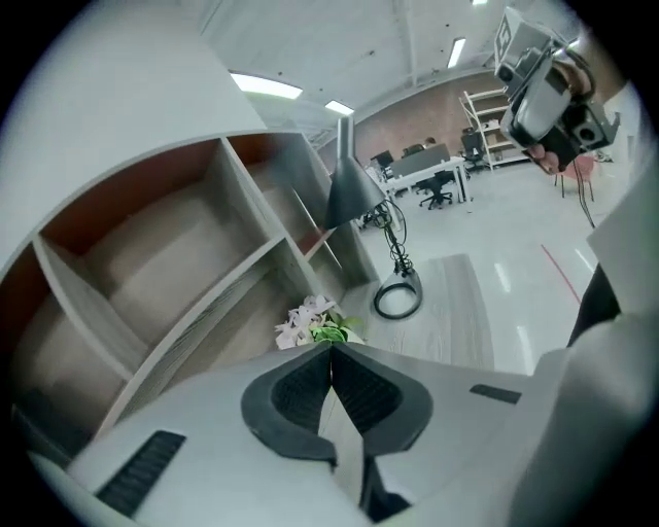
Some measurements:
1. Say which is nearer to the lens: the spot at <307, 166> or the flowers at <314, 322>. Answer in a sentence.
Of the flowers at <314, 322> and the spot at <307, 166>, the one nearer the lens is the flowers at <314, 322>.
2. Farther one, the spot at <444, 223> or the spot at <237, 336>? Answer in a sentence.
Of the pair the spot at <444, 223> and the spot at <237, 336>, the one farther out is the spot at <444, 223>.
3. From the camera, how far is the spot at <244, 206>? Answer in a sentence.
Relative to the camera, the spot at <244, 206> sits at a depth of 268 millimetres.
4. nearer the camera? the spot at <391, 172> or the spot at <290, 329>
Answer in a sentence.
Looking at the spot at <391, 172> and the spot at <290, 329>, the camera sits closer to the spot at <290, 329>.
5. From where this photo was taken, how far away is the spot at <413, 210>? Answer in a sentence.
The distance between the lens and the spot at <413, 210> is 2688 millimetres.
